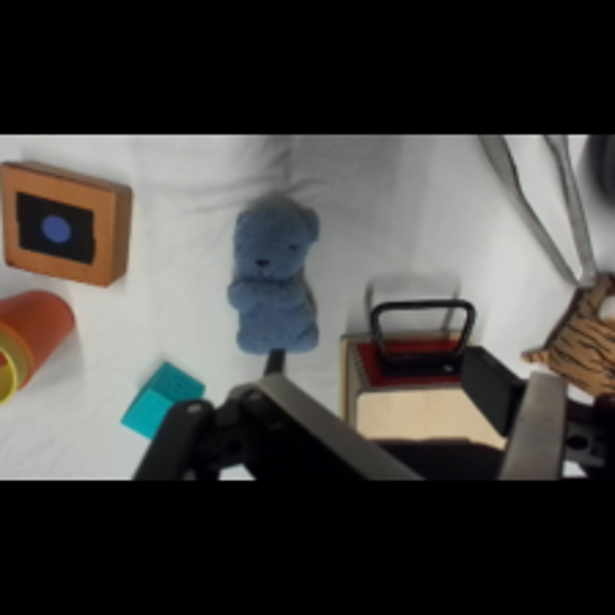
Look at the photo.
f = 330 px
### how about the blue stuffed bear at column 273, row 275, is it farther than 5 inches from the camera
yes

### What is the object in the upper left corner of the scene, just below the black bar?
It is a brown wooden block-like object with a black panel bearing a blue circle on its face.

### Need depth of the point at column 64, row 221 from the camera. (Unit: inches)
11.2

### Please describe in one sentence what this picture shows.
The picture shows a robotic gripper above a white cloth on which various toys and household objects are laid out.

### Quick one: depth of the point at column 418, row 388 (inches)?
11.9

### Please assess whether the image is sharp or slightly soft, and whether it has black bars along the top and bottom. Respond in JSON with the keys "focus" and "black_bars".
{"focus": "slightly soft", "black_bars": true}

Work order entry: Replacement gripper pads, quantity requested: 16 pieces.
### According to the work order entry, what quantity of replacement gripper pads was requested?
16 pieces

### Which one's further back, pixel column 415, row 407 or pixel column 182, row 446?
pixel column 415, row 407

